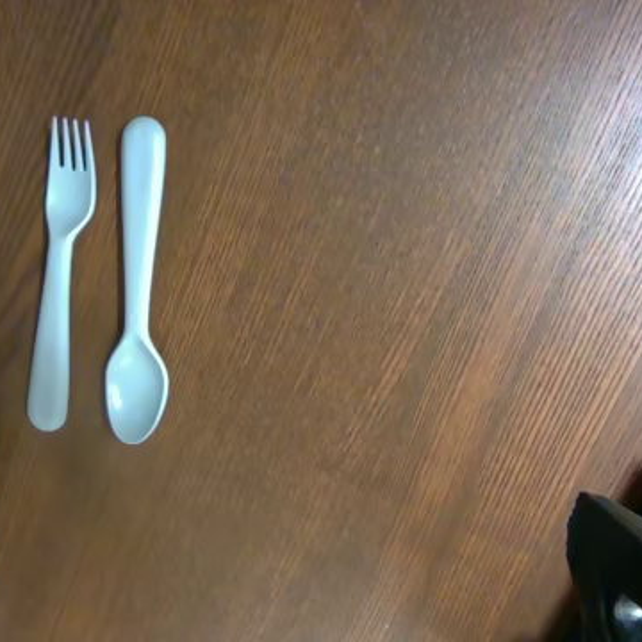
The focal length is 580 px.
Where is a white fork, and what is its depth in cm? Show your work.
Location: (61, 268)
Edge pixels: (50, 431), (76, 122)
Size in pixels = √((76 - 50)² + (431 - 122)²) = 310 px
Physical size ≈ 15.9 cm
Depth = focal length × physical size / size in pixels = 580 × 15.9 / 310 = 29.7 cm
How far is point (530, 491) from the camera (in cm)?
28.7
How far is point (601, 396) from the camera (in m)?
0.275
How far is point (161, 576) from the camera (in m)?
0.321
